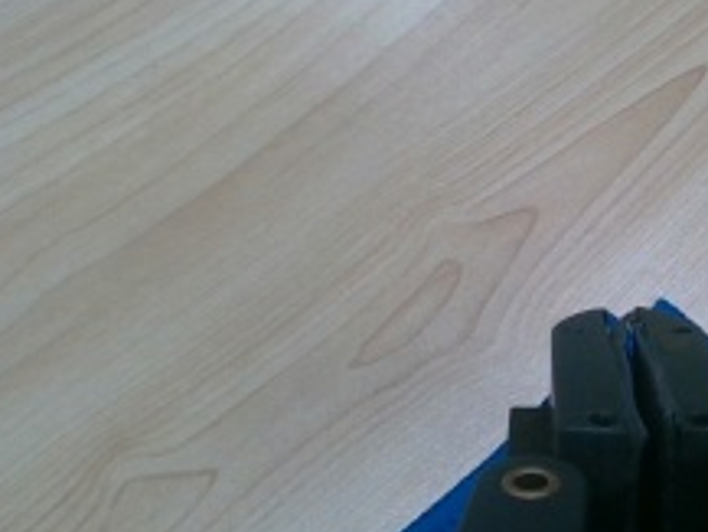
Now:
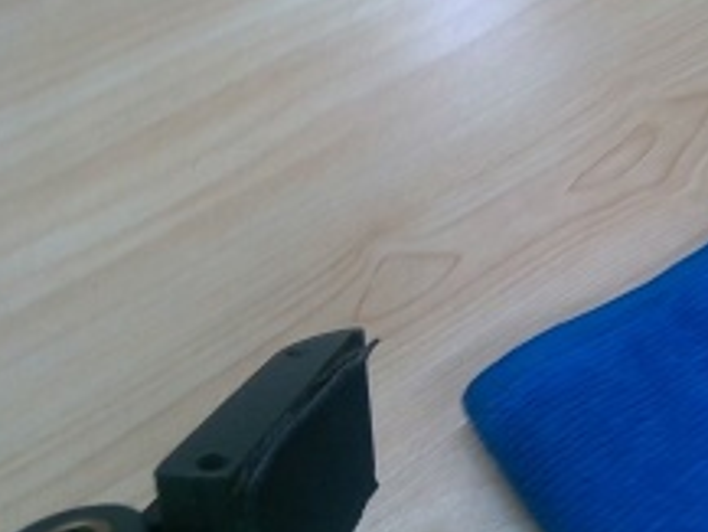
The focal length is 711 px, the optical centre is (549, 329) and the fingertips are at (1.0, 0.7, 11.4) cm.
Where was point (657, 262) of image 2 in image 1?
[454, 456]
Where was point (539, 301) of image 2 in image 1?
[312, 523]
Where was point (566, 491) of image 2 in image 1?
out of view
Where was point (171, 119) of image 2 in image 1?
out of view
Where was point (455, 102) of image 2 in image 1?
[218, 254]
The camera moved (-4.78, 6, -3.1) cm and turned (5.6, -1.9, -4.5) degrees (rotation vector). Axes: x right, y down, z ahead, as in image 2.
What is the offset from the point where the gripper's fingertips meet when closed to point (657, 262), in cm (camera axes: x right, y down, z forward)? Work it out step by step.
In image 1: (454, 456)
Lens distortion: small
With the camera's turn undone = (454, 456) rotated by (-5.6, 1.9, 4.5) degrees = (463, 521)
Shift in y = 521 - 262 = 259 px
Pixels from centre = 521 - 329 = 192 px
Depth = (focal length × move down - pixels from centre × move ahead) / shift = (711 × 6 - 192 × (-3.1)) / 259 = (4266 - (-595.2)) / 259 = 4861.2 / 259 = 18.8 cm
Right of the camera = (x - centre x) × depth / focal length = (657 - 549) × 18.8 / 711 = 2.9 cm
Down from the camera = (y - centre y) × depth / focal length = (262 - 329) × 18.8 / 711 = -1.8 cm
From the fingertips = (right, down, depth) - fingertips = (2.9, -1.8, 18.8) - (1.0, 0.7, 11.4) = (1.9, -2.5, 7.4) cm
Between the fingers? no
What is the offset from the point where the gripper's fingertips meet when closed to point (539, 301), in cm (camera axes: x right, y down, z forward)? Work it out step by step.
In image 1: (312, 523)
Lens distortion: small
With the camera's turn undone = (312, 523) rotated by (-5.6, 1.9, 4.5) degrees = (314, 578)
Shift in y = 578 - 301 = 277 px
Pixels from centre = 578 - 329 = 249 px
Depth = (focal length × move down - pixels from centre × move ahead) / shift = (711 × 6 - 249 × (-3.1)) / 277 = (4266 - (-771.9)) / 277 = 5037.9 / 277 = 18.2 cm
Right of the camera = (x - centre x) × depth / focal length = (539 - 549) × 18.2 / 711 = -0.3 cm
Down from the camera = (y - centre y) × depth / focal length = (301 - 329) × 18.2 / 711 = -0.7 cm
From the fingertips = (right, down, depth) - fingertips = (-0.3, -0.7, 18.2) - (1.0, 0.7, 11.4) = (-1.3, -1.4, 6.8) cm
Between the fingers? no
